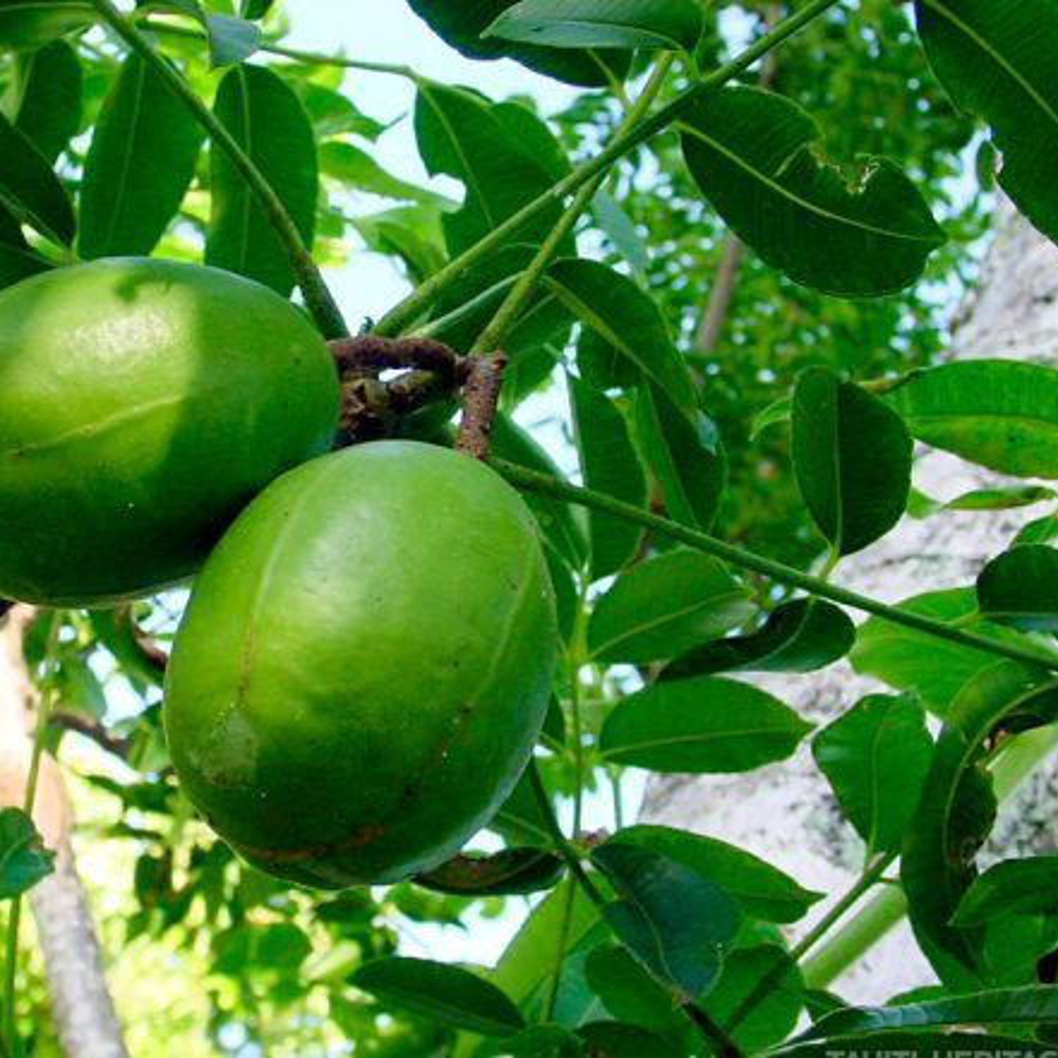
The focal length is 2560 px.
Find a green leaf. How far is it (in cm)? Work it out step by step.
Location: (965, 809)
Opposite edges: (929, 960), (1006, 663)
Apparent size = sqrt((1006 - 929)^2 + (960 - 663)^2) = 307 px
Physical size ≈ 5.7 cm
Distance = focal length * physical size / apparent size = 2560 * 5.7 / 307 = 47.5 cm
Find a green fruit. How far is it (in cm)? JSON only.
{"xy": [104, 428], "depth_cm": 41.9}
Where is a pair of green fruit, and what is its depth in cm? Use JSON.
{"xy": [291, 586], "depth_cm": 40.2}
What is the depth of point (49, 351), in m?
0.43
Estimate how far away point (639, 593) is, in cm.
51.8
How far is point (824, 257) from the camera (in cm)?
47.3
